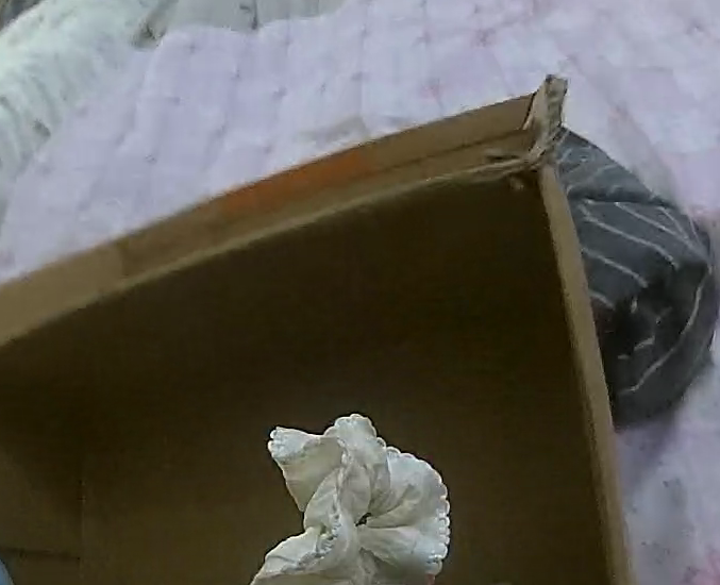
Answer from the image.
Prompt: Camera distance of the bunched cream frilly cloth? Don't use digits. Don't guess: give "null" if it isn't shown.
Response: eleven centimetres

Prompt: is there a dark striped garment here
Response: yes

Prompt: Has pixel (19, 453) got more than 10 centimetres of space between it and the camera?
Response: yes

